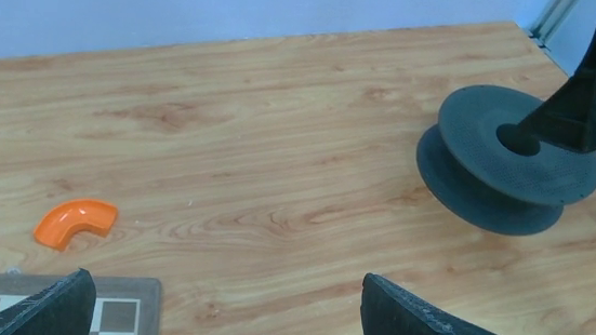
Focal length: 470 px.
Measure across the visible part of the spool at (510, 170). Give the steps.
Real span ≈ 20.7 cm
Edge pixels: (441, 105), (559, 216)
Apparent span = sqrt((559 - 441)^2 + (216 - 105)^2) = 162 px
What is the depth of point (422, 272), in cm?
52.0
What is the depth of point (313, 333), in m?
0.47
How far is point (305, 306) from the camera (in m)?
0.48
